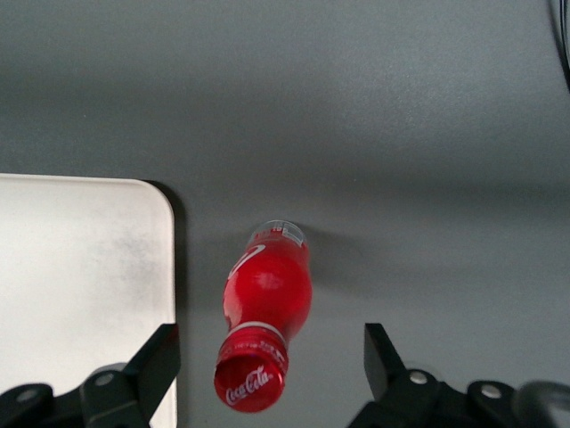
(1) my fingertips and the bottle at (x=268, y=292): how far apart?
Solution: Approximately 18mm.
